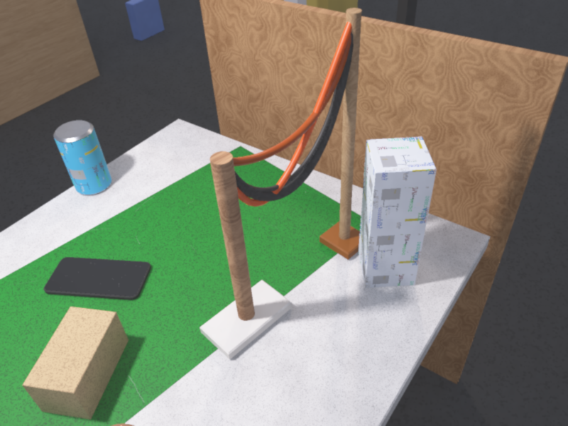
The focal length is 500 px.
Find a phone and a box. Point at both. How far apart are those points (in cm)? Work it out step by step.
Phone: pixel (98, 278), depth ≈ 74.9 cm
Box: pixel (394, 209), depth ≈ 62.3 cm
Offset in the image plane ≈ 42.6 cm
Depth offset = 74.9 - 62.3 = 12.6 cm
Straight-line distance = √(offset in the image plane² + depth offset²) = √(42.6² + 12.6²) = 44.4 cm
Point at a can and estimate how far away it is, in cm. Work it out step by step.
Location: (83, 157)
Edges: (69, 122), (98, 193)
Apparent span = √((98 - 69)² + (193 - 122)²) = 77 px
Physical span ≈ 13.2 cm
Depth = focal length · physical span / apparent span = 500 · 13.2 / 77 = 85.7 cm
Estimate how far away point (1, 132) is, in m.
2.313
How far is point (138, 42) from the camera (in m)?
3.013
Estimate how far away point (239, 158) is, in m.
0.526
